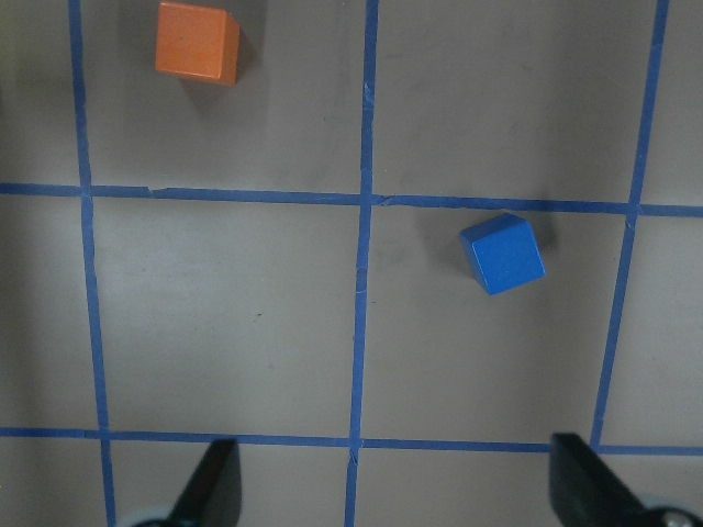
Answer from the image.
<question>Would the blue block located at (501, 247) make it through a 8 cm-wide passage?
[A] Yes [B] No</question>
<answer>A</answer>
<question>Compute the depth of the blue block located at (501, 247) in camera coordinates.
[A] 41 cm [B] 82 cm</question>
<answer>A</answer>
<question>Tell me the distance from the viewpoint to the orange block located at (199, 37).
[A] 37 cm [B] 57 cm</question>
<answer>A</answer>
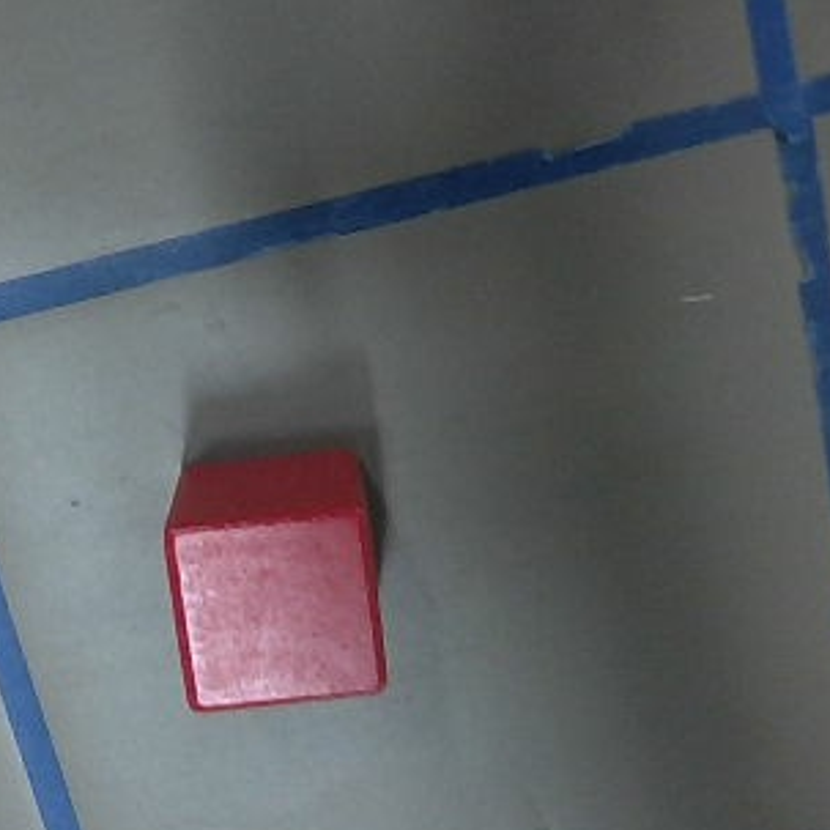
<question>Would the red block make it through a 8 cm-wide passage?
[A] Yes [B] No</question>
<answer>A</answer>
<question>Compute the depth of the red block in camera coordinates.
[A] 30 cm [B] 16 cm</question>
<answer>A</answer>
